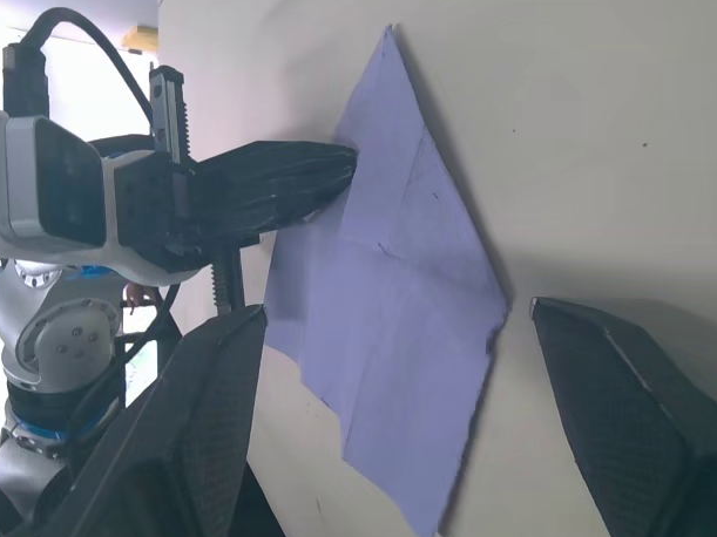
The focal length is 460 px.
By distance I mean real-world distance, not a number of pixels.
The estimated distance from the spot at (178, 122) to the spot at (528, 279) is 15 cm.
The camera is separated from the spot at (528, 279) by 10 cm.
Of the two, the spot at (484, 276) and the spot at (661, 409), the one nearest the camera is the spot at (661, 409).
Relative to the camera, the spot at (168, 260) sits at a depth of 20 cm.
